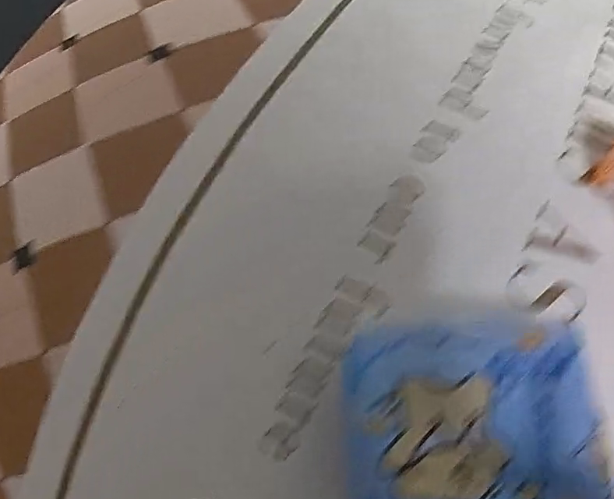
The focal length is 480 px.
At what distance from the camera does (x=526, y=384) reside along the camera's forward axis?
0.126 m

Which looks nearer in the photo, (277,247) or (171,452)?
(171,452)

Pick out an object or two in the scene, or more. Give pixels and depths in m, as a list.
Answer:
- blue wrapper (470, 457): 0.122 m

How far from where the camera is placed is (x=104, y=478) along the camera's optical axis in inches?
6.08

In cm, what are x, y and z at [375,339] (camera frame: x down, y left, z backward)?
(2.8, -2.1, -14.6)

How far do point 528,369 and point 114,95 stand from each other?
0.230 metres

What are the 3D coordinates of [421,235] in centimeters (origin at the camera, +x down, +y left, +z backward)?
(-0.6, -4.2, -17.3)

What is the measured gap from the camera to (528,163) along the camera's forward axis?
0.181 metres

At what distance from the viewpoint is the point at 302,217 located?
18.3 cm

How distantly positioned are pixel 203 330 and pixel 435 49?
0.164 metres

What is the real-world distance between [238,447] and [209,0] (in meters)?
0.240

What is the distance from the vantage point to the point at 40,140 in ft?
0.752

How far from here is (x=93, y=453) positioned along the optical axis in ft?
0.521

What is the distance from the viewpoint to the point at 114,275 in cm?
18.6

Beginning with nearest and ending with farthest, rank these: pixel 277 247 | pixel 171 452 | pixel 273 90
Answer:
pixel 171 452 → pixel 277 247 → pixel 273 90

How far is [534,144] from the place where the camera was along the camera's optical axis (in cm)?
18.4

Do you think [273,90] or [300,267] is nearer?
[300,267]

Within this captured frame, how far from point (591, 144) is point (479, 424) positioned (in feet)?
0.452
